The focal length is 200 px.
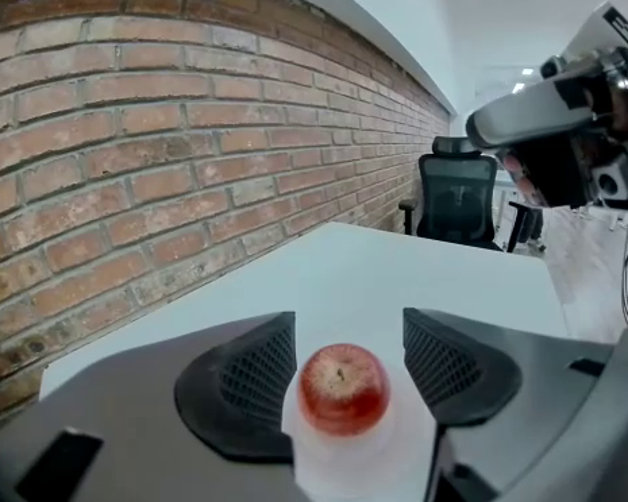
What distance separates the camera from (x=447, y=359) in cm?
6.0

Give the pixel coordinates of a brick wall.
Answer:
(124, 149)

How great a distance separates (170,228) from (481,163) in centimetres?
150.5

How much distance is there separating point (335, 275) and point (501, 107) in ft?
1.166

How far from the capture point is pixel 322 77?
0.477 meters

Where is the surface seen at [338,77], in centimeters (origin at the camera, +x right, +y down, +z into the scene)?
(5.8, -56.0, 51.7)

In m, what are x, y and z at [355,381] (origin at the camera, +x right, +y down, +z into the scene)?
(0.027, 0.097, 0.139)

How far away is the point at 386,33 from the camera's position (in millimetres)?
443

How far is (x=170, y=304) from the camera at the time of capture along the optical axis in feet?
1.208

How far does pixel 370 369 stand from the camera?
0.146m

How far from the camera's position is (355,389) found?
0.135m

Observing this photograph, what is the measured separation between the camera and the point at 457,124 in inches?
77.16

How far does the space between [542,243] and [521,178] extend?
9.067 ft

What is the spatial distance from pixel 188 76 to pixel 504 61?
352.4 cm

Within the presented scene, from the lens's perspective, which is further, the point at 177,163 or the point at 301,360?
the point at 177,163

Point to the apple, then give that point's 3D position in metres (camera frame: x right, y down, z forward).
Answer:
[342, 389], at (0.017, 0.101, 0.136)

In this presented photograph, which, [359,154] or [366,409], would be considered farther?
[359,154]

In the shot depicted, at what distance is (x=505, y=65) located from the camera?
1240 mm

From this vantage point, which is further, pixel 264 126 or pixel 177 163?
pixel 264 126
